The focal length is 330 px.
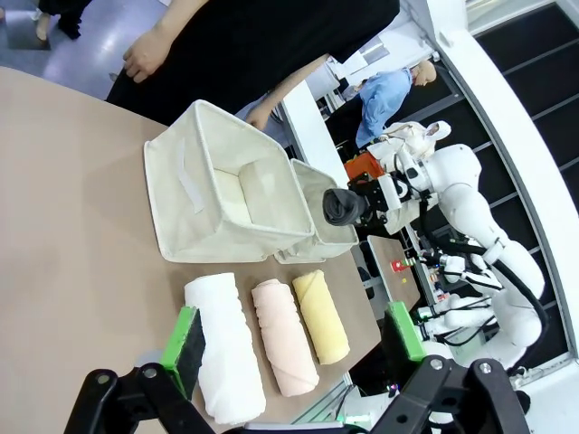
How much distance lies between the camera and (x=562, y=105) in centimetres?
269.9

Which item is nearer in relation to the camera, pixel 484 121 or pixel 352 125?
pixel 352 125

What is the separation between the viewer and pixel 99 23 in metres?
1.651

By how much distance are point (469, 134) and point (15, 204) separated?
4.126m

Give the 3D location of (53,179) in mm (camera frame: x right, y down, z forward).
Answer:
(-301, -55, 343)

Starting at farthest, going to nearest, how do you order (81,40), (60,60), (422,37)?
(422,37), (81,40), (60,60)

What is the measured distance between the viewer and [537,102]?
9.456ft

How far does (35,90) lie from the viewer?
34.6 centimetres

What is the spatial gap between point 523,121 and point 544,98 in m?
0.463

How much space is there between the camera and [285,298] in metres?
0.579

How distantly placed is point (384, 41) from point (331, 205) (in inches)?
143.41

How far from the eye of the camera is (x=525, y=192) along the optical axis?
2988mm

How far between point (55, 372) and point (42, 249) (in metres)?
0.139

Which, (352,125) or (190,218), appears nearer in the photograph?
(190,218)

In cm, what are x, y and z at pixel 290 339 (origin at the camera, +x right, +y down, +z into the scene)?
(0.4, 20.4, 54.7)

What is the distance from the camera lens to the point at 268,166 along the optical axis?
0.697m

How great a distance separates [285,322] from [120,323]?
0.291m

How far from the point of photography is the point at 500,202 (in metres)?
3.213

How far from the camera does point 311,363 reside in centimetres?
54.6

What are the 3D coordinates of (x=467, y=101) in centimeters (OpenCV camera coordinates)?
(217.4, -146.9, 340.4)

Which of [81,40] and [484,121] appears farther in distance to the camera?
[484,121]

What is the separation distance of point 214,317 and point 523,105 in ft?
13.518

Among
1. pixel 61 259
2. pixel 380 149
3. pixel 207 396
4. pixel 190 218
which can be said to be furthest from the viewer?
pixel 380 149
